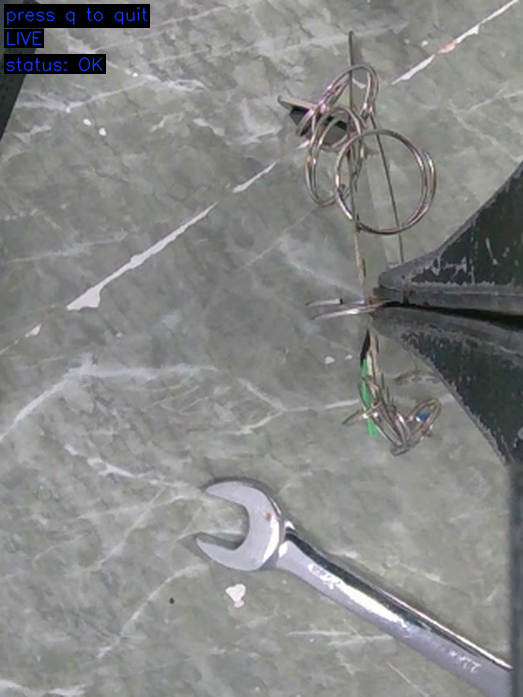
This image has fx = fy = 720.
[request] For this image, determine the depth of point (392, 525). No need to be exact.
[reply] 38 cm.
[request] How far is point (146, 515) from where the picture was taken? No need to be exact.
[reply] 41 cm.
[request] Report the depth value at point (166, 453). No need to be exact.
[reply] 40 cm.
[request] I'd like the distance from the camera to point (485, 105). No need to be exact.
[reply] 34 cm.
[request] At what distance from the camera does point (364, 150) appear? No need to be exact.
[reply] 36 cm.
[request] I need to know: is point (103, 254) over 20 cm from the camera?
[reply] Yes.
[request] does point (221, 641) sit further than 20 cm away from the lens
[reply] Yes.
